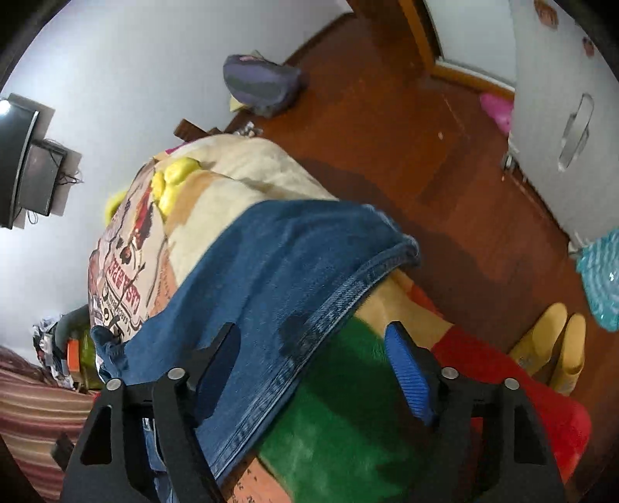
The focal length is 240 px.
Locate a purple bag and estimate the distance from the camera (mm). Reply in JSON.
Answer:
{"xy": [263, 85], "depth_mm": 993}

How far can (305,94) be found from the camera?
1.065 m

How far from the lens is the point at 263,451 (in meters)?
0.116

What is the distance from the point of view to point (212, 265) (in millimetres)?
199

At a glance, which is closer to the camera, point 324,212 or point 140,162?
point 324,212

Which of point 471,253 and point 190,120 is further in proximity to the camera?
point 190,120

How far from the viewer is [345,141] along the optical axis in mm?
867

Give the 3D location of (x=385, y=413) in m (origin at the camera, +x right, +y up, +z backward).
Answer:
(0.039, -0.081, -0.103)

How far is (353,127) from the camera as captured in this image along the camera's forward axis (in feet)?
2.829

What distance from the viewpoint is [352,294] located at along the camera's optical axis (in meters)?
0.137

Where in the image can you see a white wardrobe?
[561, 116]

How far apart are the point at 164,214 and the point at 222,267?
0.221 m

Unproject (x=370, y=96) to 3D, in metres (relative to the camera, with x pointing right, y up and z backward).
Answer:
(0.259, 0.739, -0.855)

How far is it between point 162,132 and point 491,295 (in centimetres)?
169.8

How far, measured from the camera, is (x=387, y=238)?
160 mm

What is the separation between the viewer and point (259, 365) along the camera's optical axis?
0.138 metres

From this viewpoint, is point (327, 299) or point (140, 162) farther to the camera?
point (140, 162)

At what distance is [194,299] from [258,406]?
0.363ft

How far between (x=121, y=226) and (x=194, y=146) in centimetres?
32.8

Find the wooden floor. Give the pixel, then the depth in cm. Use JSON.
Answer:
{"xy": [387, 136], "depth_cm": 77.5}
